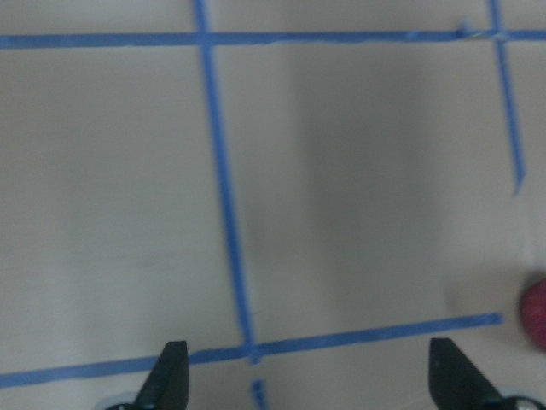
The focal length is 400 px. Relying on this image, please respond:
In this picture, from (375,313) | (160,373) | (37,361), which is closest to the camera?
(160,373)

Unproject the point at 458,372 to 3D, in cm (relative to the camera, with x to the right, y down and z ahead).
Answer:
(5.6, 5.1, 12.1)

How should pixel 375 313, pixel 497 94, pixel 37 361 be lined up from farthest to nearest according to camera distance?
1. pixel 497 94
2. pixel 375 313
3. pixel 37 361

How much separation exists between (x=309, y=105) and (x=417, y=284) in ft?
0.533

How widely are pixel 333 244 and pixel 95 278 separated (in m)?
0.169

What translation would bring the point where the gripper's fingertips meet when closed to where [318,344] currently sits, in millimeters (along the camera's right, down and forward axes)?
(19, 44, 130)

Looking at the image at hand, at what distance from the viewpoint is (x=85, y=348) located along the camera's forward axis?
26.1cm

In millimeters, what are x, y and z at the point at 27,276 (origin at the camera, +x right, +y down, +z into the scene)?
(-162, 45, 258)

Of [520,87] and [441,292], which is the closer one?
[441,292]

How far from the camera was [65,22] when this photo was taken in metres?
0.274

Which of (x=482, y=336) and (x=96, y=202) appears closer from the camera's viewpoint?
(x=96, y=202)

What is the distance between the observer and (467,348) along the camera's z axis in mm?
313

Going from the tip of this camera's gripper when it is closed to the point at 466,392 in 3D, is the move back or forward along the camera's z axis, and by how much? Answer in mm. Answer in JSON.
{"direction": "back", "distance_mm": 44}

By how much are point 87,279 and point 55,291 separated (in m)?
0.021

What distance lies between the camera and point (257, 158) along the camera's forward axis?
0.291 m

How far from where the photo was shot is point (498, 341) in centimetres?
31.9

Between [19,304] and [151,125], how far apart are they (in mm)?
146

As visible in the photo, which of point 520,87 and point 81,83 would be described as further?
point 520,87

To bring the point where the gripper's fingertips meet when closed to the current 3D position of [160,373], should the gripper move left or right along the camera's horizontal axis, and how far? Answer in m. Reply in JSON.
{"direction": "left", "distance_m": 0.048}

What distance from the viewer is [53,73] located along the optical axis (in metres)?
0.269

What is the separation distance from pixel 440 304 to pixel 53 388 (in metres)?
0.283

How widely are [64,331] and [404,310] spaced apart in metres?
0.243

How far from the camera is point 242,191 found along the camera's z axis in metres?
0.288

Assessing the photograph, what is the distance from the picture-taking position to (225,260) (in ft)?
0.926

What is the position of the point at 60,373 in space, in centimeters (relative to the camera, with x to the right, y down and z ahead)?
(-14.0, 10.9, 25.7)

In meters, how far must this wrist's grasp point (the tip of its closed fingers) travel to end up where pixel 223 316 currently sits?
0.130

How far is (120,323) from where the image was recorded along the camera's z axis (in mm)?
266
